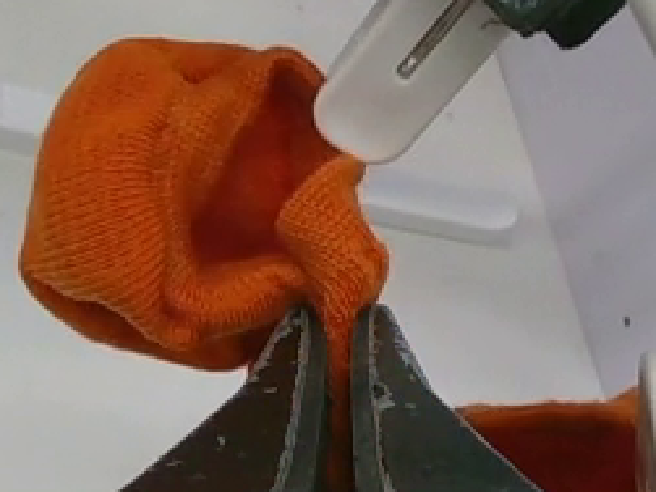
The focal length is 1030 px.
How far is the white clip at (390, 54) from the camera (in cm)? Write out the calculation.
Real size ≈ 1.6 cm
Opposite edges: (359, 27), (445, 103)
Apparent size = √((445 - 359)² + (103 - 27)²) = 115 px
Distance = focal length · real size / apparent size = 1030 · 1.6 / 115 = 14.3 cm
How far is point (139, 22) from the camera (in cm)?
65.2
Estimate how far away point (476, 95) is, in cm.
81.3
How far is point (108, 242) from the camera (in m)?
0.137
